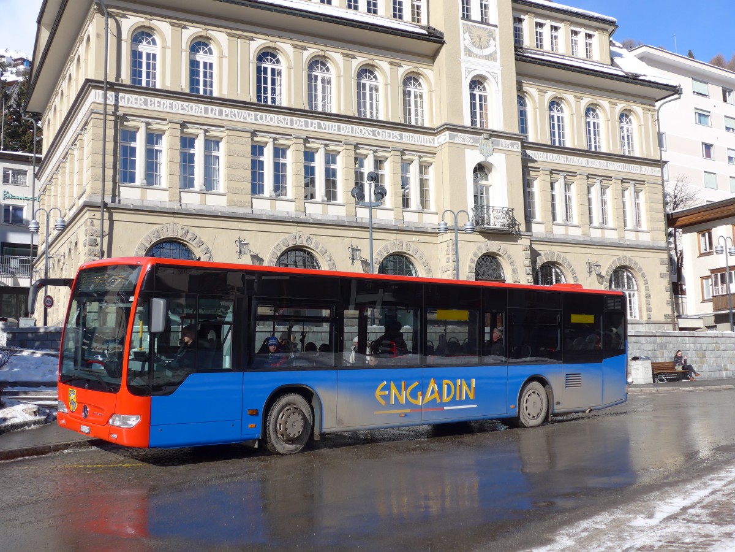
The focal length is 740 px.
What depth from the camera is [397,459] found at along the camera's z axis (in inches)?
434

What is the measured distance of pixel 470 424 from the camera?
16141 millimetres

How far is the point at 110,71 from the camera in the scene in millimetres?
28047

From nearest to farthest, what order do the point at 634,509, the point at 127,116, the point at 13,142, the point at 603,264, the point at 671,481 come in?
the point at 634,509 < the point at 671,481 < the point at 127,116 < the point at 603,264 < the point at 13,142

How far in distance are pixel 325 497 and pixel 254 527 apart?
144cm

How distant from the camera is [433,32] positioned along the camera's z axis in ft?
113

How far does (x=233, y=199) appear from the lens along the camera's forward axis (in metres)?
29.6

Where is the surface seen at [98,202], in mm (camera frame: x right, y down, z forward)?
(-9867, -2711, 27078)

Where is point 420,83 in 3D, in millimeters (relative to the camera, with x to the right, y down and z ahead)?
(2518, -9126, 35031)

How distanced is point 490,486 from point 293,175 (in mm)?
23887

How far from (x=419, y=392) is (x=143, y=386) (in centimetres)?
502

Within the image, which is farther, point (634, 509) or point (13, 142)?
point (13, 142)

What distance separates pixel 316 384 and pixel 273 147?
2065 cm

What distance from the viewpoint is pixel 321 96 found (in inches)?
1277

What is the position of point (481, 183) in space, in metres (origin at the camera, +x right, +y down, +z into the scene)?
(5.47, -4.44, 35.28)

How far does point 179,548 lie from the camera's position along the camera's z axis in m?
6.28

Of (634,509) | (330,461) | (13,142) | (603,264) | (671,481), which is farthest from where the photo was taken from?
(13,142)

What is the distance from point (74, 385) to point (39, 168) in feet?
120

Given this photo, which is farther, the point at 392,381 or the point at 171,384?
the point at 392,381

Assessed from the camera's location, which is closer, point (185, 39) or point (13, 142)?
point (185, 39)

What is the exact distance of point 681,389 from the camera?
1061 inches

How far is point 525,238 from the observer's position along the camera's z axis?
3541 centimetres

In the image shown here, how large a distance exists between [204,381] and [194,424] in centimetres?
63
